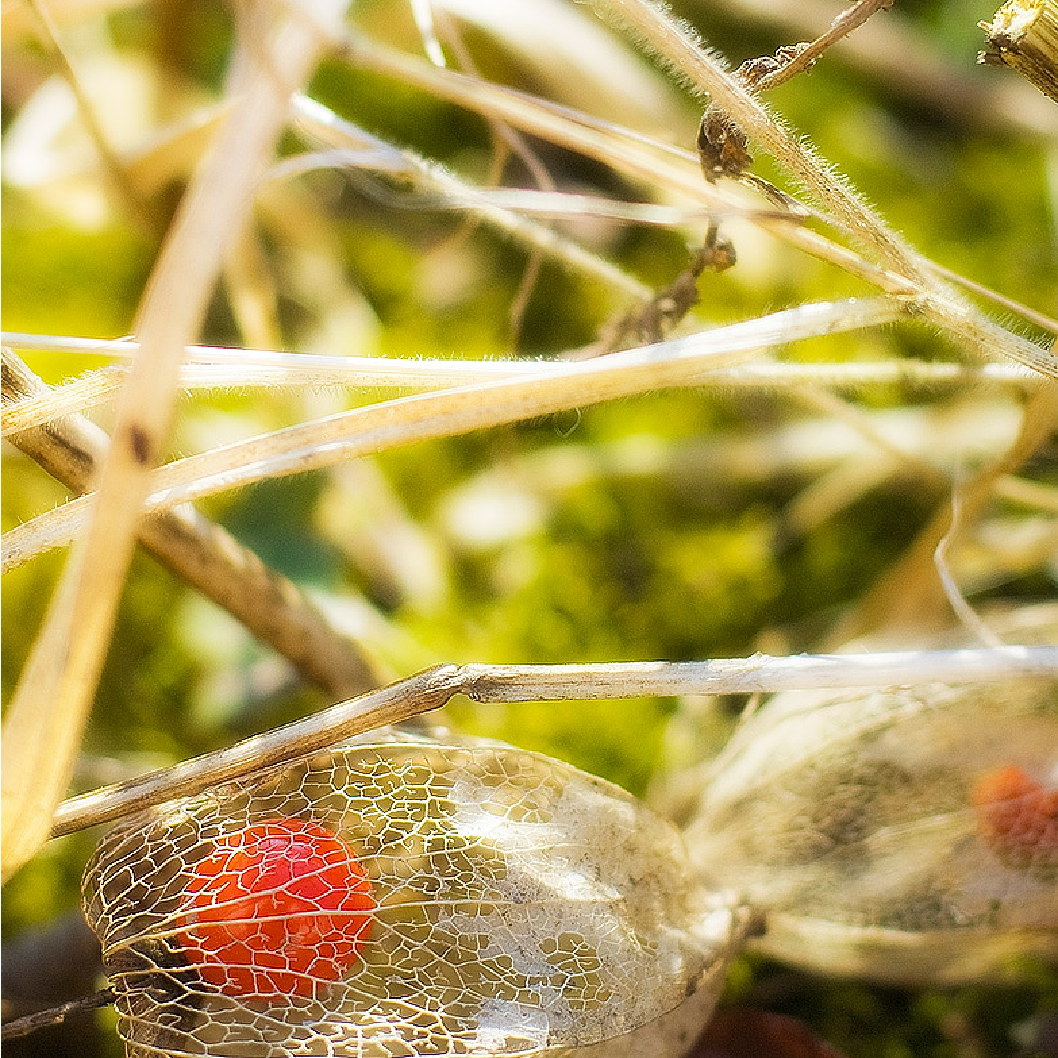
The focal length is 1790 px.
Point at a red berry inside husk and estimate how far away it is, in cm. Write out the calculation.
Location: (277, 911)
Opposite edges: (187, 950), (365, 872)
Size in pixels = sqrt((365 - 187)^2 + (950 - 872)^2) = 194 px
Actual size ≈ 1.4 cm
Depth = focal length * actual size / size in pixels = 1790 * 1.4 / 194 = 12.9 cm
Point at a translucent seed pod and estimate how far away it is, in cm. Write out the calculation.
Location: (397, 981)
Opposite edges: (122, 1024), (733, 922)
Size in pixels = sqrt((733 - 122)^2 + (1024 - 922)^2) = 619 px
Actual size ≈ 4.4 cm
Depth = focal length * actual size / size in pixels = 1790 * 4.4 / 619 = 12.7 cm
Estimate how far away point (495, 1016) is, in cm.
12.5
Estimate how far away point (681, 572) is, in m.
0.189
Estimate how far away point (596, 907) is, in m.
0.129
